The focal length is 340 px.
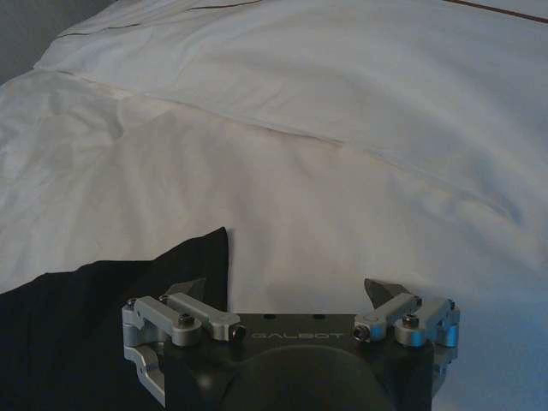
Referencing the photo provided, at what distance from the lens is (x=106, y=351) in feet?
0.778

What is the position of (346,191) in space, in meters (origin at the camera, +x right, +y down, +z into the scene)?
(0.061, -0.013, 0.270)

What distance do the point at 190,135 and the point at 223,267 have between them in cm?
22.3

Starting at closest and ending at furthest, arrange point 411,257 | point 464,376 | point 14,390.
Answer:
point 464,376
point 411,257
point 14,390

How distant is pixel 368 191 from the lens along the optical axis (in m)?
0.260

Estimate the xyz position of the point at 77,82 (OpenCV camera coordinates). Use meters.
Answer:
(-0.489, -0.318, 0.843)

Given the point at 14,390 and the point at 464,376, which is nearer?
the point at 464,376

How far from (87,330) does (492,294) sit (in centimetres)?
27.7

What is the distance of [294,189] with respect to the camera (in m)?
0.295

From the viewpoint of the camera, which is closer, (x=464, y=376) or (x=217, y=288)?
(x=464, y=376)

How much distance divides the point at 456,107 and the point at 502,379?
178 millimetres

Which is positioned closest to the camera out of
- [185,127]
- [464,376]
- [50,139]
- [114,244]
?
[464,376]

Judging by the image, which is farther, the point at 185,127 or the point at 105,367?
the point at 185,127

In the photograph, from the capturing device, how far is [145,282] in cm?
27.7

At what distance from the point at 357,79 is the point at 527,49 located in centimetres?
12.3

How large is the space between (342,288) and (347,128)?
0.134m

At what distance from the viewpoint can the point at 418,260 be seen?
0.693 ft

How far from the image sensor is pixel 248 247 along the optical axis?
27.0 cm

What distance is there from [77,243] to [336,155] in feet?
0.891

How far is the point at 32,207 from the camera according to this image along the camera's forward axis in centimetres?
42.9

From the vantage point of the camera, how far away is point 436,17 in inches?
11.04

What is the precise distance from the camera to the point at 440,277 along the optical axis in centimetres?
20.0

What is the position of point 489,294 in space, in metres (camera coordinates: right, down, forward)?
(0.123, 0.049, 0.186)
